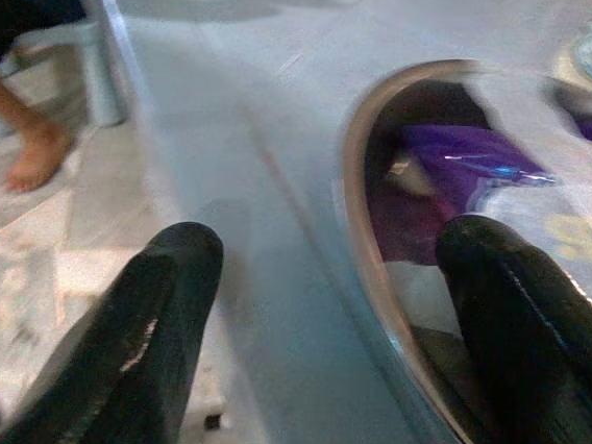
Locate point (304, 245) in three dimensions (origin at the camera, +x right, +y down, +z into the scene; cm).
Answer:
(0.3, 0.7, 12.2)

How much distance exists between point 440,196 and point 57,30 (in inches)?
41.23

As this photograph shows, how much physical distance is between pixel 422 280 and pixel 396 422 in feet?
0.105

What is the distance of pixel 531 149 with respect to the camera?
122 millimetres

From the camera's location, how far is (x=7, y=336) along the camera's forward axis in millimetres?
734

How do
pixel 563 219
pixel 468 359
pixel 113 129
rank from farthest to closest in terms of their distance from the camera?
pixel 113 129 > pixel 563 219 > pixel 468 359

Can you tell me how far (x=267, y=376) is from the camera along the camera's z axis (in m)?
0.096

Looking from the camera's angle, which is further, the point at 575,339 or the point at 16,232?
the point at 16,232

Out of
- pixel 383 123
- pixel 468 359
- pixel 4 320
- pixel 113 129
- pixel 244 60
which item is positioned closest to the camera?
pixel 468 359

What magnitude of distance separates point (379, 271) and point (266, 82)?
118mm

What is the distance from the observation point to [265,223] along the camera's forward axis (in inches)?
4.90

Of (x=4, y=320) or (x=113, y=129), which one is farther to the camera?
(x=113, y=129)

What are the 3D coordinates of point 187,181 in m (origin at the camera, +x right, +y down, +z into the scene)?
(-0.034, -0.013, 0.131)

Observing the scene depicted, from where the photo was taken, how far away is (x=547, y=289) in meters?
0.066

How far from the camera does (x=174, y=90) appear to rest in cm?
16.3

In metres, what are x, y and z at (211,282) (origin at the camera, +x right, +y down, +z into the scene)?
(-0.018, 0.013, 0.090)

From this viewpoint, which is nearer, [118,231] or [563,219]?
[563,219]

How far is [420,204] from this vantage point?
0.407ft

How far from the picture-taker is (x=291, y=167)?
14.4cm

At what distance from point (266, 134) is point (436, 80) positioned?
0.062 m

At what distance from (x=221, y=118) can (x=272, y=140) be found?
2.2cm

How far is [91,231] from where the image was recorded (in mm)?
880

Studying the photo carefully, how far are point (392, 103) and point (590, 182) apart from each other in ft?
0.198
